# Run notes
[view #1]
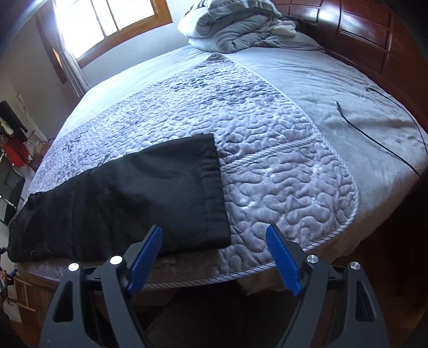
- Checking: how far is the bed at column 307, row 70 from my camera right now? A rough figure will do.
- Looking through the camera, the bed at column 307, row 70 is about 43 cm away.
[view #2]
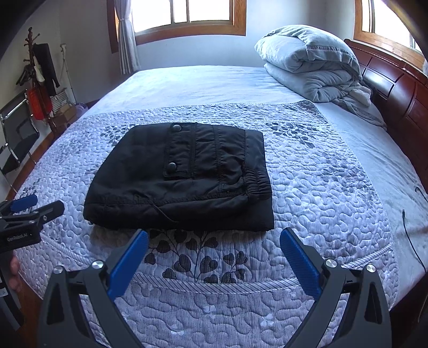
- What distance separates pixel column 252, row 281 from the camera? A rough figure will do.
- Measured from the camera, pixel column 252, row 281 is 21 cm away.
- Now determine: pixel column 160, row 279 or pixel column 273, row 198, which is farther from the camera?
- From the camera's viewpoint, the farther of pixel column 160, row 279 and pixel column 273, row 198 is pixel column 273, row 198.
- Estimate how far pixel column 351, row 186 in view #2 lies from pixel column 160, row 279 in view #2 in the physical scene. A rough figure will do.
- The estimated distance from pixel column 351, row 186 in view #2 to pixel column 160, row 279 in view #2 is 46 cm.
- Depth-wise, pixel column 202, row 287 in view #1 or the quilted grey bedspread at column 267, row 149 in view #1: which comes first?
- Measured from the camera, the closer of pixel column 202, row 287 in view #1 and the quilted grey bedspread at column 267, row 149 in view #1 is pixel column 202, row 287 in view #1.
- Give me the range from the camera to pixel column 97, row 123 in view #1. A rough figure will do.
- Pixel column 97, row 123 in view #1 has a depth from the camera of 57 cm.
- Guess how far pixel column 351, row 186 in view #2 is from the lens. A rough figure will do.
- The camera is separated from pixel column 351, row 186 in view #2 by 31 cm.
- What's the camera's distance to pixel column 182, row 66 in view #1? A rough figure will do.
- The z-distance from the camera to pixel column 182, row 66 in view #1 is 71 cm.
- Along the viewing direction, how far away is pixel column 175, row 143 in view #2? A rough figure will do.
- In camera coordinates, pixel column 175, row 143 in view #2 has a depth of 28 cm.
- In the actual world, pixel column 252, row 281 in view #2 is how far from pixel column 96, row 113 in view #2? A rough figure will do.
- In the real scene, pixel column 252, row 281 in view #2 and pixel column 96, row 113 in view #2 are separated by 99 cm, point to point.
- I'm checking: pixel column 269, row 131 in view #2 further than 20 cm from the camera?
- Yes
